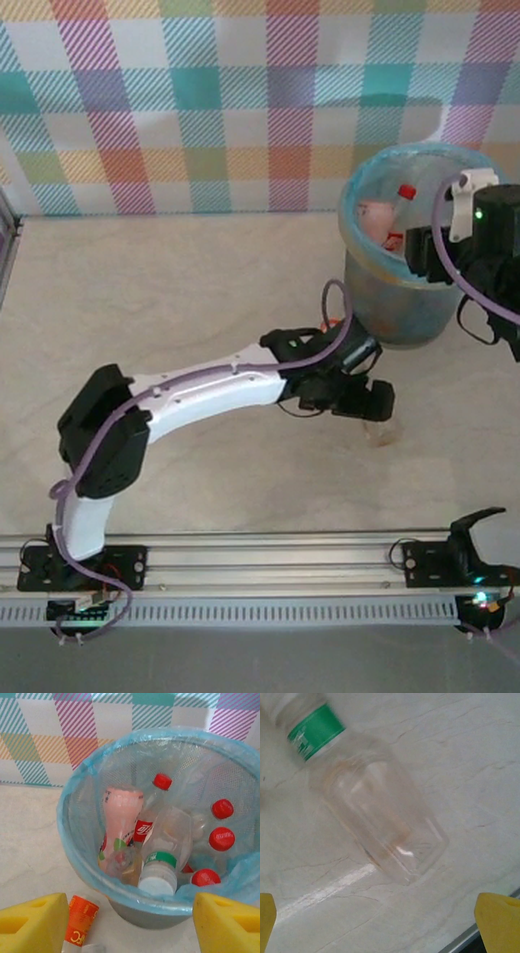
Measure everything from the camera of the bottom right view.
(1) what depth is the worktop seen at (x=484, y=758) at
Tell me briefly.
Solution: Seen from the camera, the worktop seen at (x=484, y=758) lies at a depth of 0.256 metres.
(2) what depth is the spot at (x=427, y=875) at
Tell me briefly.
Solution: Seen from the camera, the spot at (x=427, y=875) lies at a depth of 0.236 metres.
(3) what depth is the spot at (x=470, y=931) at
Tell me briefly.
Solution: Seen from the camera, the spot at (x=470, y=931) lies at a depth of 0.281 metres.
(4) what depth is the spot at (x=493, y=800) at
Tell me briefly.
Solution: Seen from the camera, the spot at (x=493, y=800) lies at a depth of 0.271 metres.
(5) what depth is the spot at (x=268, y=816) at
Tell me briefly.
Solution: Seen from the camera, the spot at (x=268, y=816) lies at a depth of 0.158 metres.
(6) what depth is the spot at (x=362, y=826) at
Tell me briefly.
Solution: Seen from the camera, the spot at (x=362, y=826) lies at a depth of 0.159 metres.
